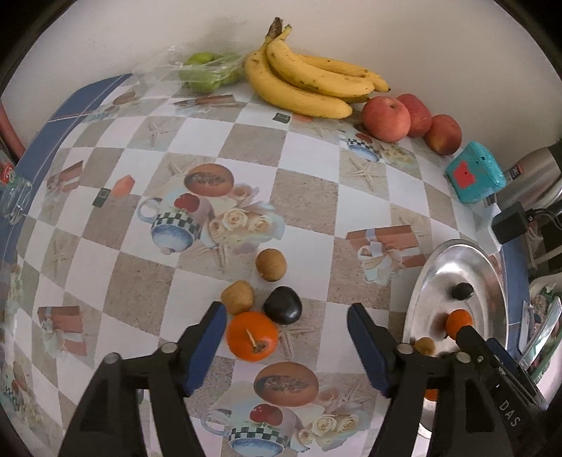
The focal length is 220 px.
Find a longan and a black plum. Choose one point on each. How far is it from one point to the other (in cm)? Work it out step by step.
Longan: at (238, 297), depth ≈ 14.8 cm
Black plum: at (282, 305), depth ≈ 15.1 cm
Offset in the image plane ≈ 3.2 cm
Depth offset = 15.1 − 14.8 = 0.3 cm
Total distance = √(offset in the image plane² + depth offset²) = √(3.2² + 0.3²) = 3.2 cm
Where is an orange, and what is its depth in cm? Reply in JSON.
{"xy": [251, 335], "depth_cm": 12.5}
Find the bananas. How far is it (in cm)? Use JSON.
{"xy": [309, 82], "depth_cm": 21.5}
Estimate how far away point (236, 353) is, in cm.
13.2
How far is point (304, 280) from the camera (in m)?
0.181
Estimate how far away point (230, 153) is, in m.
0.212
